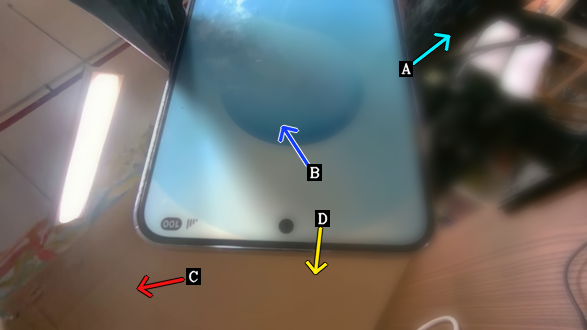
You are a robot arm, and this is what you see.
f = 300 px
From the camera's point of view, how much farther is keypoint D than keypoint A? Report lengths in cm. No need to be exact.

75

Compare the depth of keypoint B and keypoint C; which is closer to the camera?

keypoint B

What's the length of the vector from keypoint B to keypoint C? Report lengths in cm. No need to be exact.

84

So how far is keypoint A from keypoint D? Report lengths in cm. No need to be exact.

82

